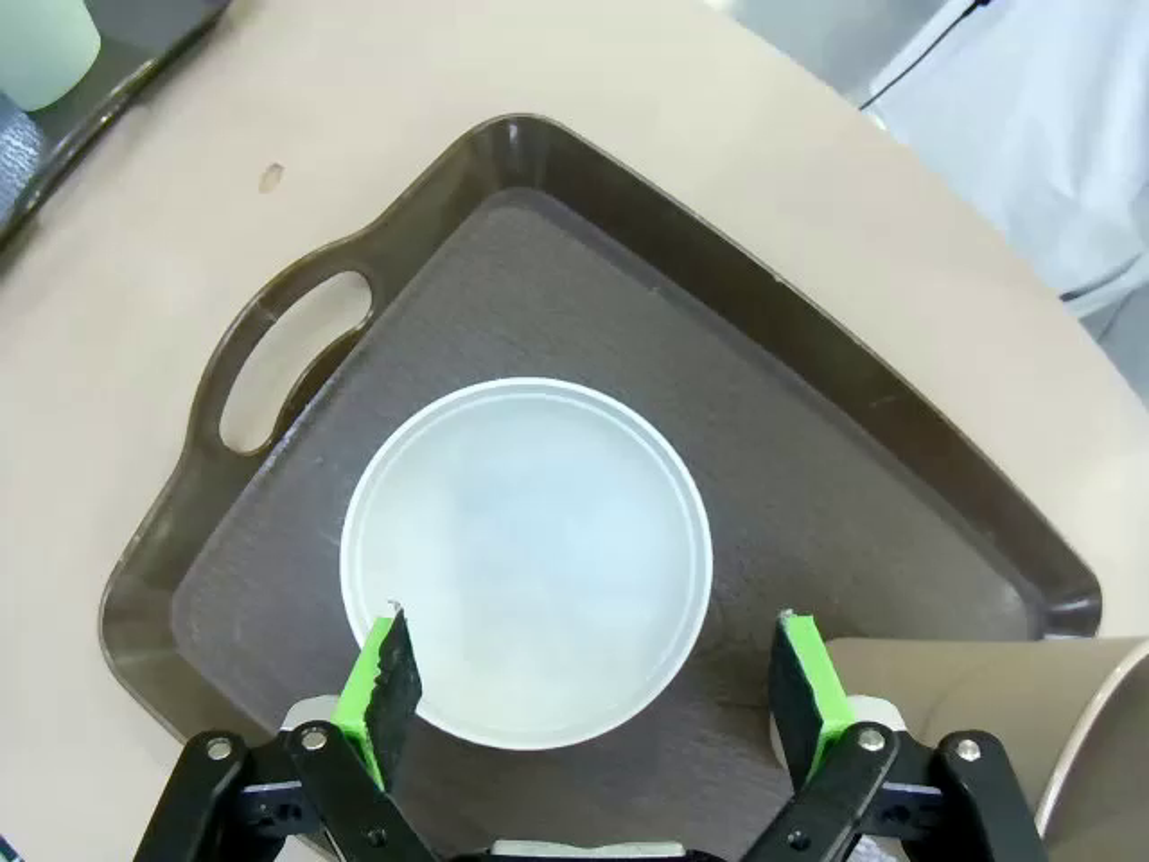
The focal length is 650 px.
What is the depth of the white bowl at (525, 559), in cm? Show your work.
Real span ≈ 11.6 cm
Opposite edges: (406, 420), (652, 702)
Apparent span = √((652 - 406)² + (702 - 420)²) = 374 px
Depth = focal length · real span / apparent span = 650 · 11.6 / 374 = 20.2 cm
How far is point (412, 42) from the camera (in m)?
0.278
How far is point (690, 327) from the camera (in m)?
0.267
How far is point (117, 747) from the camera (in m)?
0.209
